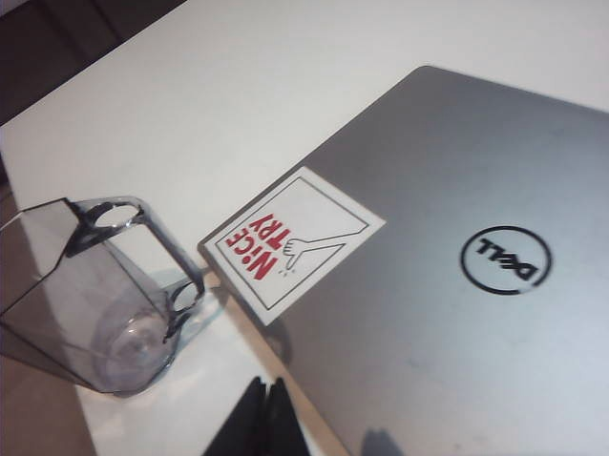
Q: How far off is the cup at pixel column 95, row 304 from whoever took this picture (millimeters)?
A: 228 millimeters
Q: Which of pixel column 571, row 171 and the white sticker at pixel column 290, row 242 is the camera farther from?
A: the white sticker at pixel column 290, row 242
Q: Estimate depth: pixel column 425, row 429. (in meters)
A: 0.18 meters
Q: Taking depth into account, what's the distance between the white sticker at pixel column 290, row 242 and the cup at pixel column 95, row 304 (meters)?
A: 0.11 meters
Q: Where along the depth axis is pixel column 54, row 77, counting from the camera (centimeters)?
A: 232 centimeters
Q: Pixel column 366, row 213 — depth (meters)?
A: 0.26 meters
